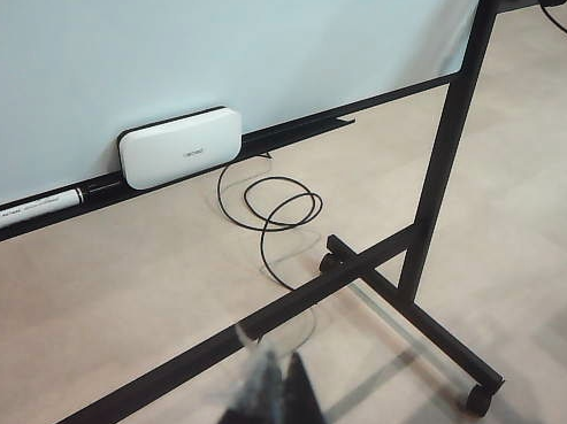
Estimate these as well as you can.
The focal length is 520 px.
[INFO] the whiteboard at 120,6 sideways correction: 17.7 centimeters to the left.
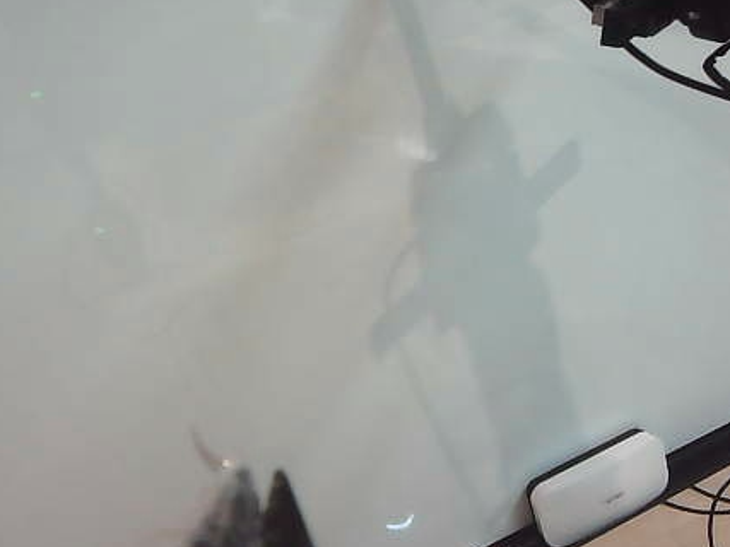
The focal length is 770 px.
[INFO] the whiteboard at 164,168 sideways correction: 10.8 centimeters to the left.
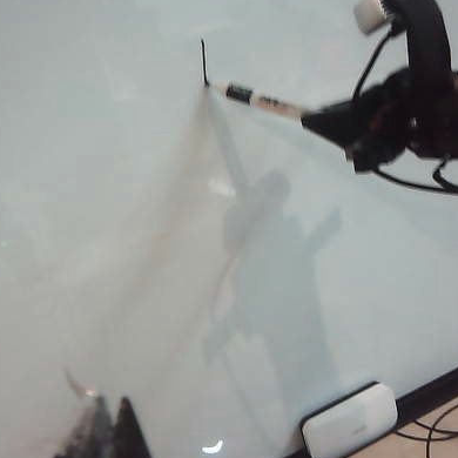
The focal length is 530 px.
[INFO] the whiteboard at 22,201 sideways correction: 13.0 centimeters to the left.
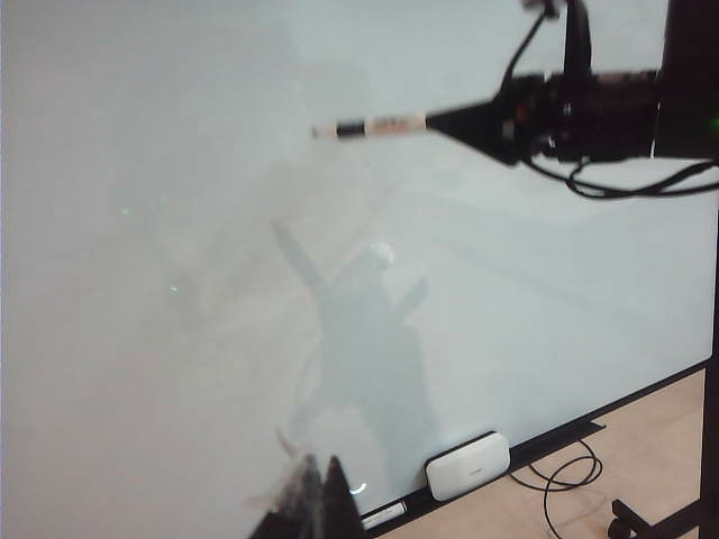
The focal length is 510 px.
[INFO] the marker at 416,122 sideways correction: 4.4 centimeters to the right.
